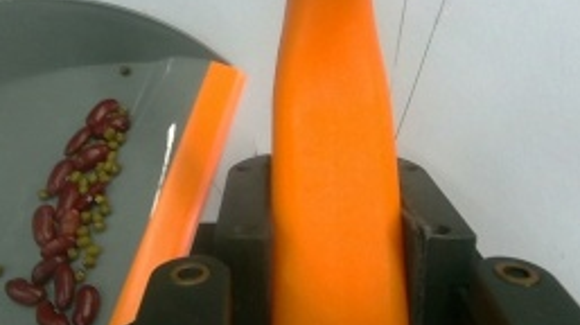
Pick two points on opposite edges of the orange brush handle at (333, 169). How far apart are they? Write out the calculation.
Real size: about 2.2 cm
Endpoints: (271, 169), (396, 169)
Apparent size = 396 - 271 = 125 px
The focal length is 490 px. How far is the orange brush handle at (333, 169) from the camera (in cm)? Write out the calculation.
Depth = focal length * real size / apparent size = 490 * 2.2 / 125 = 8.6 cm
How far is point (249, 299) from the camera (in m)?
0.08
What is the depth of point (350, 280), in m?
0.08
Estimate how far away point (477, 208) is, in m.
0.19
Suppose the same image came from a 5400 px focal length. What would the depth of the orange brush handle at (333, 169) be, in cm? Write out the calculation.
Depth = focal length * real size / apparent size = 5400 * 2.2 / 125 = 95.0 cm
